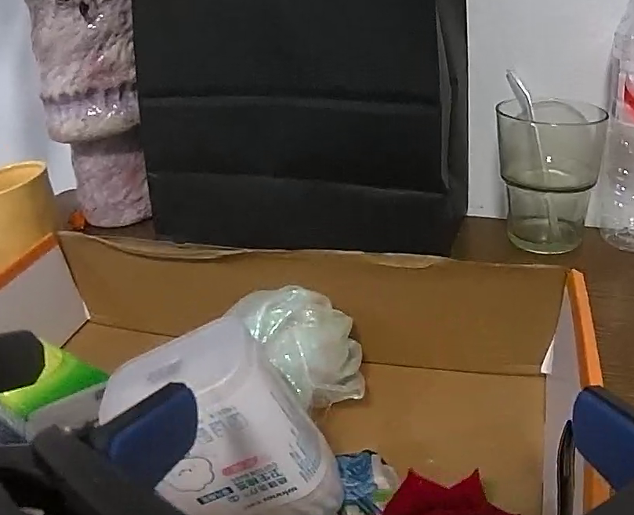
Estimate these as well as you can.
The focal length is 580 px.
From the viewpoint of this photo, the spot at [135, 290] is 36.9 cm away.
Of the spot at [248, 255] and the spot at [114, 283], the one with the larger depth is the spot at [114, 283].
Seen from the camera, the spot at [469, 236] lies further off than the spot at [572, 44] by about 6.2 cm.
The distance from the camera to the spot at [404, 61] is 35.5 cm.
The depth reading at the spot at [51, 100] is 48.7 cm.
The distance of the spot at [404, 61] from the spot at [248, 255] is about 15.7 cm.
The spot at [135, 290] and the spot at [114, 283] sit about 1.8 cm from each other.
